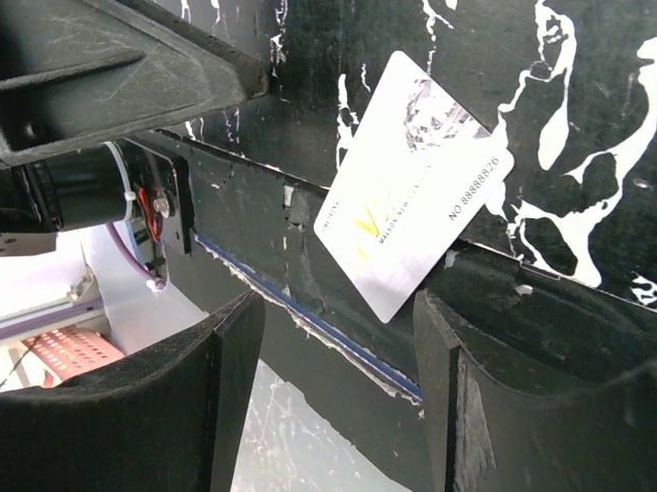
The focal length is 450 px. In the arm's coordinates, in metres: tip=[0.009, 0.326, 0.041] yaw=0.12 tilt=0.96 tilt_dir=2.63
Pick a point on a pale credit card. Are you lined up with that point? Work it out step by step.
Pale credit card: at (426, 166)
Going straight down, the gripper lands at: (393, 279)
Error right in the picture ≈ 0.013 m
Error up in the picture ≈ 0.044 m
Picture right, in the arm's axes = (cos(yaw), sin(yaw)) = (cos(0.12), sin(0.12)) = (0.993, 0.120)
Picture up, in the arm's axes = (-sin(yaw), cos(yaw)) = (-0.120, 0.993)
Move = error right * picture right + error up * picture up = 0.013 * (0.993, 0.120) + 0.044 * (-0.120, 0.993) = (0.008, 0.045) m
Goal = tip + move = (0.009, 0.326) + (0.008, 0.045) = (0.017, 0.371) m
Distance to move = sqrt(0.008^2 + 0.045^2) = 0.046 m
Lined up (within 0.02 m)? 0.046 >= 0.02, so no
